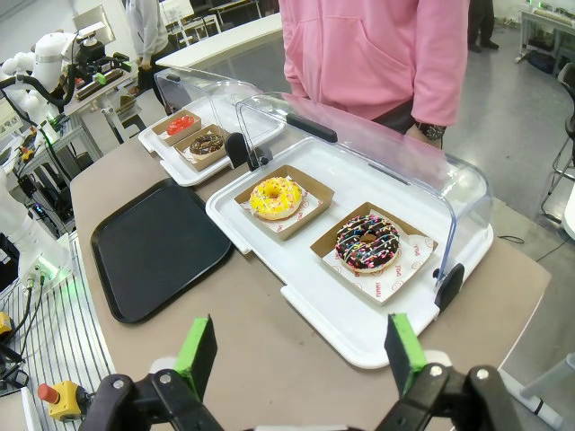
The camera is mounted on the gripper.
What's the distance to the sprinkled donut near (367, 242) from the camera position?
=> 0.443 m.
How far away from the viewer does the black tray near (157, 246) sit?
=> 0.603 m.
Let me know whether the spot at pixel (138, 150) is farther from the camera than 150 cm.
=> No.
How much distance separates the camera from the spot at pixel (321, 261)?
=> 0.484 m.
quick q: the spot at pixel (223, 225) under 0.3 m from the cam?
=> No.
